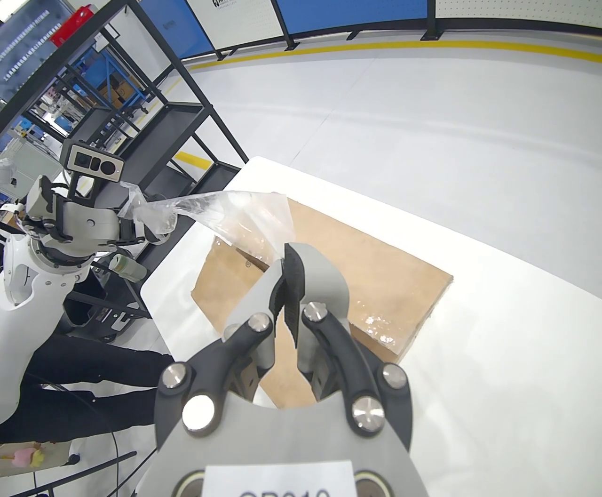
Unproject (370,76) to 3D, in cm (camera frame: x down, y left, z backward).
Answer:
(-126.2, -57.0, -163.1)

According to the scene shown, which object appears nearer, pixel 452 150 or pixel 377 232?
pixel 377 232

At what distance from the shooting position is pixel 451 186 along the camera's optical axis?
103.6cm

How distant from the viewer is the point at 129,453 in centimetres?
93.9

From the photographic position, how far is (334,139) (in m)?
1.445

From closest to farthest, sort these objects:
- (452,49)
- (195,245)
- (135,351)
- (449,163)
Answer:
(195,245) < (135,351) < (449,163) < (452,49)

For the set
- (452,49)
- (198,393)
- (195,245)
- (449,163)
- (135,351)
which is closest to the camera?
(198,393)

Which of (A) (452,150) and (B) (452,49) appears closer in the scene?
(A) (452,150)

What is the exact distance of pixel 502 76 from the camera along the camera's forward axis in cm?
121.4

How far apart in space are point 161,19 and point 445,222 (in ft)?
12.959

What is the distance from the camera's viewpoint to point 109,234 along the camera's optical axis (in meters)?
0.267

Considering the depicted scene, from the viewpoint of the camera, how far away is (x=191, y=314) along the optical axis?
1.835 ft

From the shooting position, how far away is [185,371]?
6.7 centimetres

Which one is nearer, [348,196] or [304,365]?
[304,365]

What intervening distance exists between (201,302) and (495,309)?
0.464m

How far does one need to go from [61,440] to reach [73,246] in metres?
0.768

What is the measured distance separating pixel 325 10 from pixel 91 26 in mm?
2143

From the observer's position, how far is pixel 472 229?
91.8 centimetres

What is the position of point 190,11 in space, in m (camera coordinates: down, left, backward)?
(-2.707, 1.184, -2.394)

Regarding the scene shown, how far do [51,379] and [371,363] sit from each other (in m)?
0.970

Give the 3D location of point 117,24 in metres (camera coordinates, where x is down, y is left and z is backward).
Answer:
(-2.632, 2.084, -2.403)

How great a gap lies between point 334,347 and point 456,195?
1216mm

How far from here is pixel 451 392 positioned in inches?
12.60
